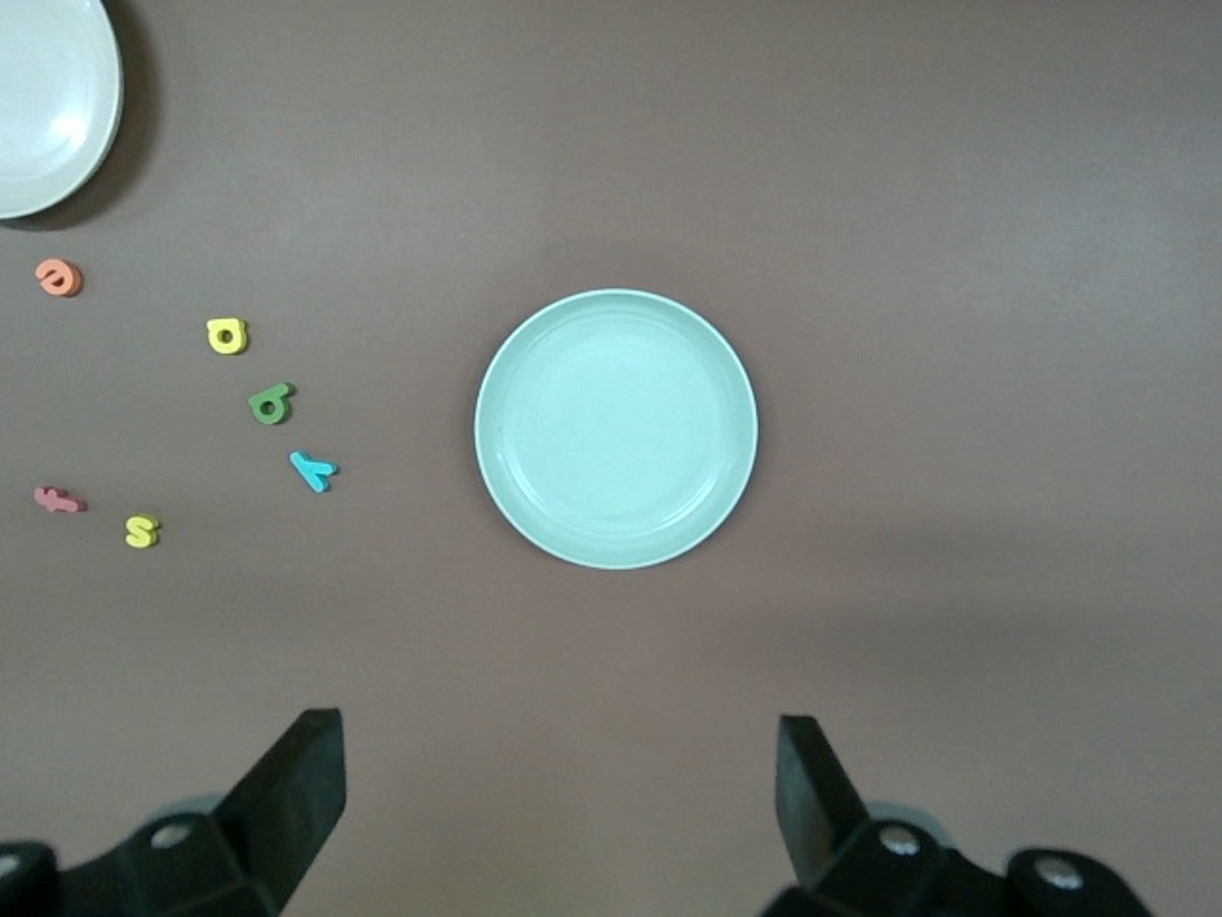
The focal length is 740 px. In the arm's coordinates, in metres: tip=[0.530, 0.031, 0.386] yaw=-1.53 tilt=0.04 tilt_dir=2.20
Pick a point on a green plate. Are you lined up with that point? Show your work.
Green plate: at (615, 428)
Going straight down, the gripper lands at: (614, 469)
Offset right in the picture ≈ 0.001 m
Offset up in the picture ≈ 0.030 m
Picture right, in the arm's axes = (cos(yaw), sin(yaw)) = (cos(-1.53), sin(-1.53)) = (0.041, -0.999)
Picture up, in the arm's axes = (-sin(yaw), cos(yaw)) = (0.999, 0.041)
Move = offset right × picture right + offset up × picture up = 0.001 × (0.041, -0.999) + 0.030 × (0.999, 0.041) = (0.030, 0.000) m
Target = tip + move = (0.530, 0.031) + (0.030, 0.000) = (0.560, 0.031) m
Distance to move = √(0.030² + 0.000²) = 0.030 m
Lined up (within 0.02 m)? 0.030 ≥ 0.02, so no
